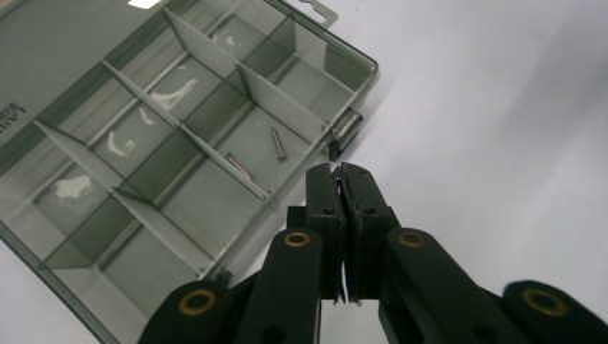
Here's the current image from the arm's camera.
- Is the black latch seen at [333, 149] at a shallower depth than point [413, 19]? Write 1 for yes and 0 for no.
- 1
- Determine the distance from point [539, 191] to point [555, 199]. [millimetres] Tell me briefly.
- The distance from point [539, 191] to point [555, 199] is 10mm.
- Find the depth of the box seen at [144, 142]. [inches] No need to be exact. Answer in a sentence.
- From the lens, the box seen at [144, 142] is about 8in away.
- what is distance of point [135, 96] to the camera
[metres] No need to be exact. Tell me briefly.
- The distance between the lens and point [135, 96] is 0.21m.
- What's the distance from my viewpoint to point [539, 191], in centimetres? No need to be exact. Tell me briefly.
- Point [539, 191] has a depth from the camera of 19cm.
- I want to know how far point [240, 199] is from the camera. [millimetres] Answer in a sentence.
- Relative to the camera, point [240, 199] sits at a depth of 195mm.
